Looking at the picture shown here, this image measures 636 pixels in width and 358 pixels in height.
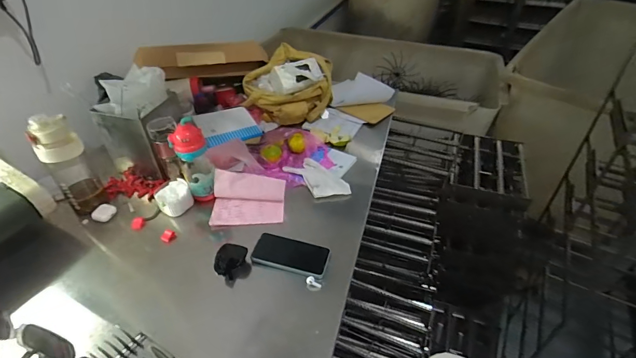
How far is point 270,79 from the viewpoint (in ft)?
3.697

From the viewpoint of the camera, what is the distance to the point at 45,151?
0.742 meters

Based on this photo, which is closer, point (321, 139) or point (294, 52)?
point (321, 139)

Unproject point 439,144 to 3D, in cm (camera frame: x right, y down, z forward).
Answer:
(42.2, -12.0, 122.4)

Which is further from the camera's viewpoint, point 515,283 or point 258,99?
point 515,283

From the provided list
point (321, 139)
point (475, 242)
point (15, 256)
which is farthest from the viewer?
point (475, 242)

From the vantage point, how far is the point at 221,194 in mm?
870

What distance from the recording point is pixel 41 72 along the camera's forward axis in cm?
93.4

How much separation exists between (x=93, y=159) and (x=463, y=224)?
1210 millimetres

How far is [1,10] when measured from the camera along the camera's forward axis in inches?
31.07

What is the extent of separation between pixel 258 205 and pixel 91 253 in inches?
16.07

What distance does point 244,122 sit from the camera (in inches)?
41.64

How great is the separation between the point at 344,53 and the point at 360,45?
0.110m

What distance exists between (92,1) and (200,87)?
409 mm

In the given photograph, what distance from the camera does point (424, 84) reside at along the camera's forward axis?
6.607ft

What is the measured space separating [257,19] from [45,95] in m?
1.419

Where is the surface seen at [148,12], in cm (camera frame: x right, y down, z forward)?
(-55.6, -54.6, 115.2)

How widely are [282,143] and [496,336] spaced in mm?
1136

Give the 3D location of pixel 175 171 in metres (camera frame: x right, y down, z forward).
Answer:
(-0.359, -0.019, 0.881)

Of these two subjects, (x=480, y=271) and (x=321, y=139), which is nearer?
(x=321, y=139)

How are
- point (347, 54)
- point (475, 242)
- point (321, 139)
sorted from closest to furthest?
point (321, 139)
point (475, 242)
point (347, 54)

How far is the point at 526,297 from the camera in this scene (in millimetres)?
1350

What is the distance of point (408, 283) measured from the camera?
4.071 feet
